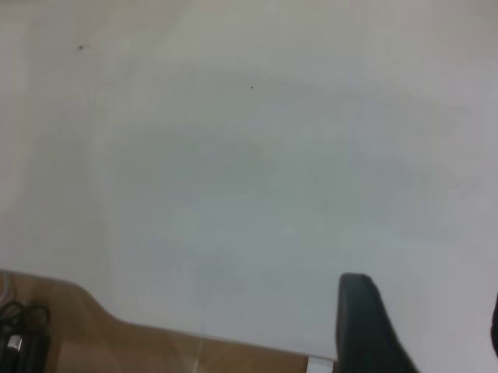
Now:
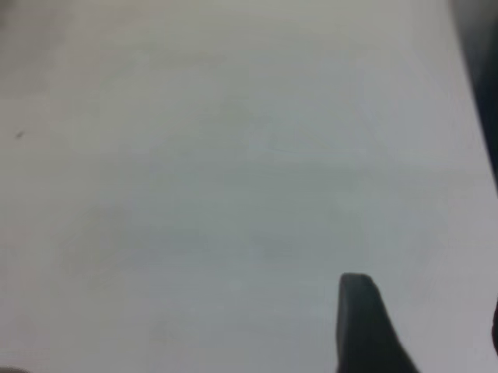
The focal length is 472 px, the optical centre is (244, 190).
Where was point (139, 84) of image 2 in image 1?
[206, 11]
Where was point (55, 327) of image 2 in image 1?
[108, 256]
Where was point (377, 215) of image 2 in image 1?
[446, 182]
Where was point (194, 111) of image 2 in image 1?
[261, 47]
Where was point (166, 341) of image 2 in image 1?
[215, 284]
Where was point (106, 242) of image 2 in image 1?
[162, 178]
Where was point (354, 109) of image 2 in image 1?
[436, 61]
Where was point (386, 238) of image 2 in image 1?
[452, 208]
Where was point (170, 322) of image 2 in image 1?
[220, 266]
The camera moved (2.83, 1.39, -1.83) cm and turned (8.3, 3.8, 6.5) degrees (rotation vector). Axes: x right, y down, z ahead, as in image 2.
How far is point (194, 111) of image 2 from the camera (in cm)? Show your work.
Match in image 1: (261, 47)
Lens distortion: small
Without the rotation = (261, 47) rotated by (-8.3, -3.8, -6.5) degrees = (218, 120)
Parallax in x = 218 - 194 = 24 px
Pixels from centre = 218 - 244 = -26 px
Depth = (focal length * move right - pixels from centre * move ahead) / parallax = (472 * 2.83 - (-26) * (-1.83)) / 24 = (1335.76 - 47.58) / 24 = 1288.18 / 24 = 53.7 cm
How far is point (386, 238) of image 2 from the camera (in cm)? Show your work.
Match in image 1: (452, 208)
Lens distortion: small
Without the rotation = (452, 208) rotated by (-8.3, -3.8, -6.5) degrees = (422, 254)
Parallax in x = 422 - 386 = 36 px
Pixels from centre = 422 - 244 = 178 px
Depth = (focal length * move right - pixels from centre * move ahead) / parallax = (472 * 2.83 - 178 * (-1.83)) / 36 = (1335.76 - (-325.74)) / 36 = 1661.5 / 36 = 46.2 cm
